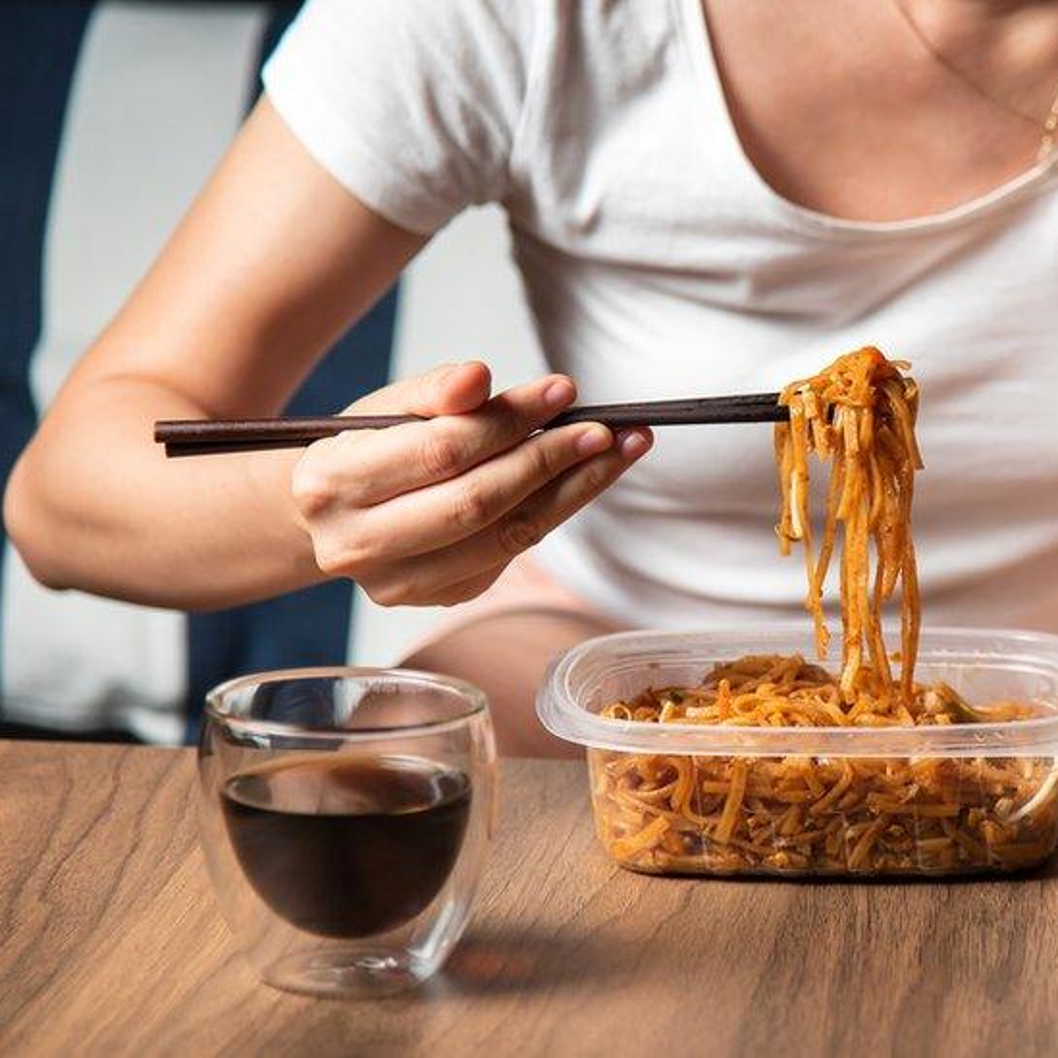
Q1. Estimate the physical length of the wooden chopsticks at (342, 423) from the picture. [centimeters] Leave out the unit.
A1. 20.2

